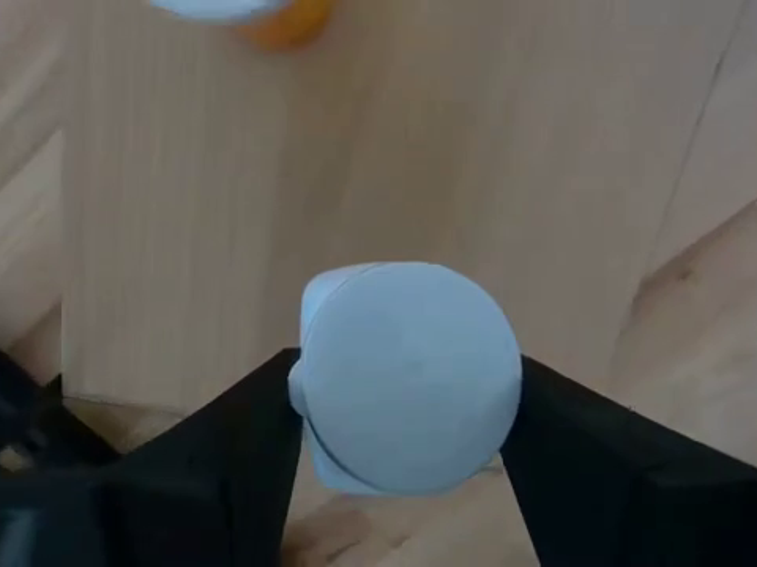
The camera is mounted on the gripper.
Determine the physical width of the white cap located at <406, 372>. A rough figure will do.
For the white cap located at <406, 372>, the width is 4 cm.

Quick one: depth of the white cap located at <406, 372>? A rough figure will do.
The distance from the camera to the white cap located at <406, 372> is 9 cm.

